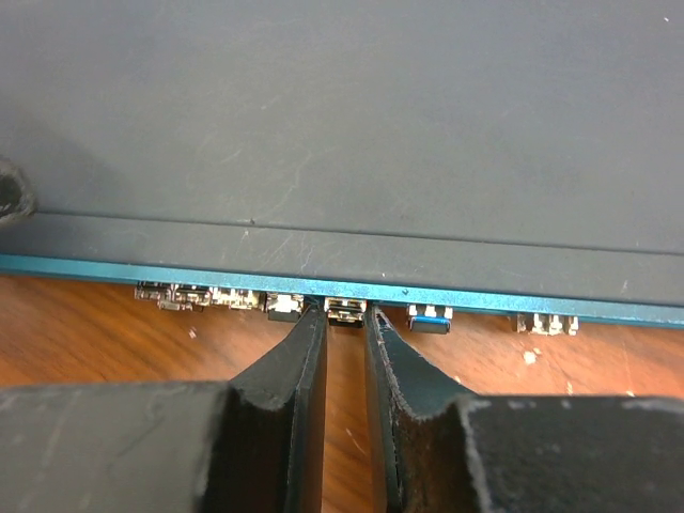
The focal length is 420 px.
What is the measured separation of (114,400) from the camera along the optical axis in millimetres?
33

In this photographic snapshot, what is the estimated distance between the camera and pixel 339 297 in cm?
13.3

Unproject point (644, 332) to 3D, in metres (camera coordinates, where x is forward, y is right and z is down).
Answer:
(0.161, 0.114, 0.027)

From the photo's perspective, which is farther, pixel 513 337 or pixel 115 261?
pixel 513 337

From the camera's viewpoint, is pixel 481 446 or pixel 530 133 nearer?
pixel 481 446

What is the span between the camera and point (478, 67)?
142 millimetres

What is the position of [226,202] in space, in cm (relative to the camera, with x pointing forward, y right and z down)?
(13.9, -4.1, -2.0)

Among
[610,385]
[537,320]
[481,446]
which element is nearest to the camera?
[481,446]

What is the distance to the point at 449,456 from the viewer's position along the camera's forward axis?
37mm

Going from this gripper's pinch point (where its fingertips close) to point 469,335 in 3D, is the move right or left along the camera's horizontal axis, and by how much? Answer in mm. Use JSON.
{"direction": "right", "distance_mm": 48}

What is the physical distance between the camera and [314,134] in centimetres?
14.1

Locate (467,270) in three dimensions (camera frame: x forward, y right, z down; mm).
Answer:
(130, 36, 2)

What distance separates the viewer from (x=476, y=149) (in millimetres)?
137

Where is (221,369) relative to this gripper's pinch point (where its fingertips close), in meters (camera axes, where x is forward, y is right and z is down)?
(0.021, -0.051, 0.025)

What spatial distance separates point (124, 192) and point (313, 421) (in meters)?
0.109

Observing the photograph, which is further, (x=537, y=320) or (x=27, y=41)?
(x=27, y=41)

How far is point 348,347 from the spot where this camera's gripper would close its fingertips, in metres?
0.025

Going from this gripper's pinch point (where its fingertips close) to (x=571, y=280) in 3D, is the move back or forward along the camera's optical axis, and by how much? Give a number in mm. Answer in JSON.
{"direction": "back", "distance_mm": 21}

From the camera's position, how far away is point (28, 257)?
14.3 centimetres

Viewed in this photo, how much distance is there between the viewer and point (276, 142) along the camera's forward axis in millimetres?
142

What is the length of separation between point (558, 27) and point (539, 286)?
9.1 centimetres

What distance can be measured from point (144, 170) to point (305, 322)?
0.258 feet

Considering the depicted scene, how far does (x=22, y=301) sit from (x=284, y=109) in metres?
0.145

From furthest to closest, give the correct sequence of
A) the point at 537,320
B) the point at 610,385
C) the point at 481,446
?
1. the point at 610,385
2. the point at 537,320
3. the point at 481,446

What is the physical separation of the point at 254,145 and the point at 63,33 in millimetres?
91

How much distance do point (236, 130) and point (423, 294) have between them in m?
0.084

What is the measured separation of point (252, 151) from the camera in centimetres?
14.2
